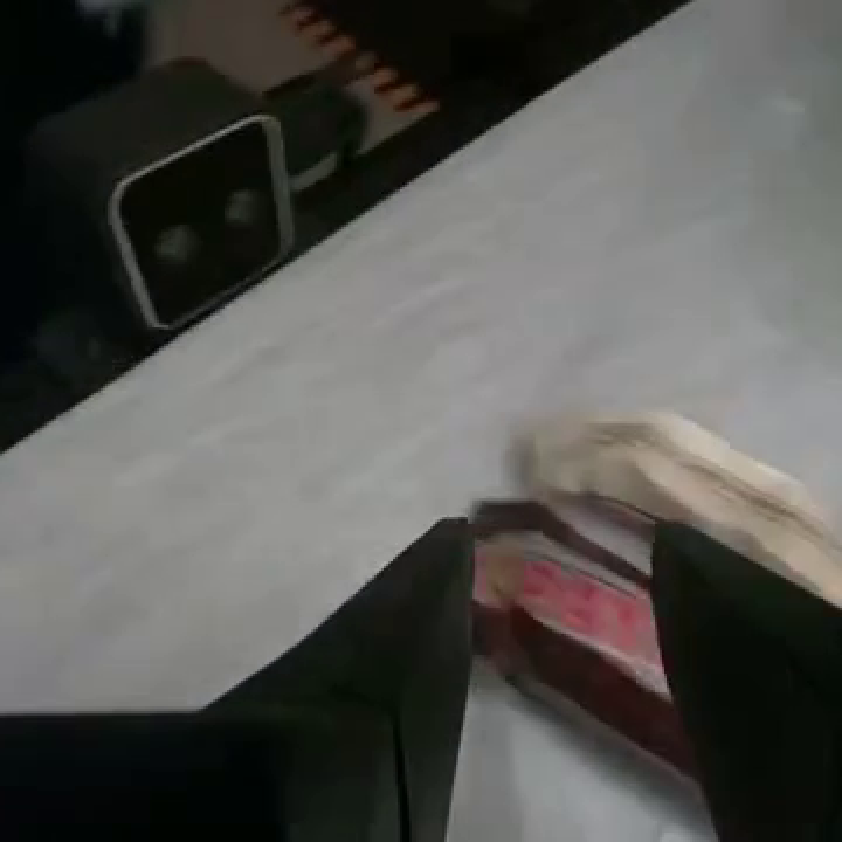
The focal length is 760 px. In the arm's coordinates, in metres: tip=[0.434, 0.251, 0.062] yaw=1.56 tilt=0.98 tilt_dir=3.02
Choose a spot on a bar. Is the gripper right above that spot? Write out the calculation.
Bar: pixel (562, 630)
Where the gripper would land: (515, 642)
Error right in the picture ~ 0.009 m
Error up in the picture ~ 0.002 m
Picture right, in the arm's axes = (cos(yaw), sin(yaw)) = (cos(1.56), sin(1.56)) = (0.011, 1.000)
Picture up, in the arm's axes = (-sin(yaw), cos(yaw)) = (-1.000, 0.011)
Move = error right * picture right + error up * picture up = 0.009 * (0.011, 1.000) + 0.002 * (-1.000, 0.011) = (-0.002, 0.009) m
New position = tip + move = (0.434, 0.251) + (-0.002, 0.009) = (0.432, 0.260) m
Length of the move = sqrt((-0.002)**2 + 0.009**2) = 0.009 m
Lined up (within 0.02 m)? 0.009 < 0.02, so yes
